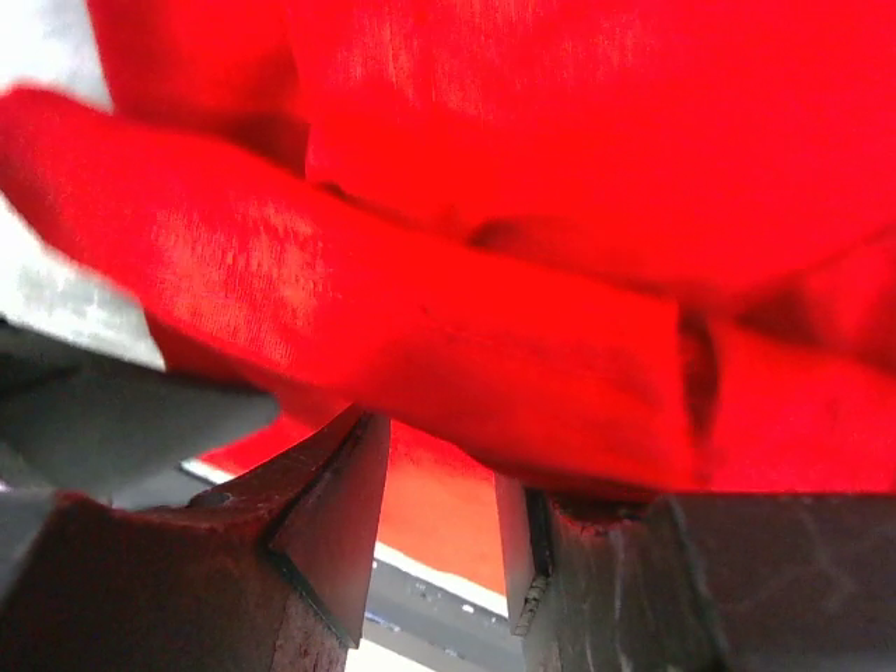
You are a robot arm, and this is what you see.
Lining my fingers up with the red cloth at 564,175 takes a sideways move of 2 cm to the right.
